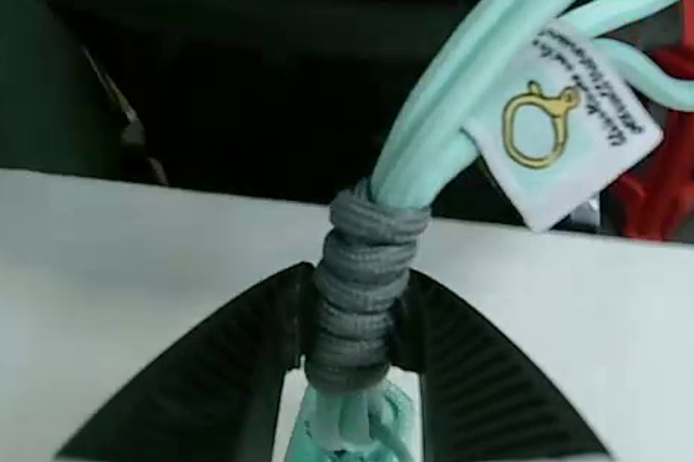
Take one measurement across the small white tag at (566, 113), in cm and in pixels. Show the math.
True span ~ 3.0 cm
Endpoints: (491, 170), (617, 75)
Span in the image = sqrt((617 - 491)**2 + (170 - 75)**2) = 158 px
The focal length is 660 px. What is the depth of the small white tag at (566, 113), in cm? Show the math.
Depth = focal length * true span / span in the image = 660 * 3.0 / 158 = 12.5 cm
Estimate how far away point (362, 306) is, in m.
0.127
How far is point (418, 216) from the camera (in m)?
0.127
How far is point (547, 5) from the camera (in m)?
0.119
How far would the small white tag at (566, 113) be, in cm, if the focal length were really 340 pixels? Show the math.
Depth = focal length * true span / span in the image = 340 * 3.0 / 158 = 6.5 cm
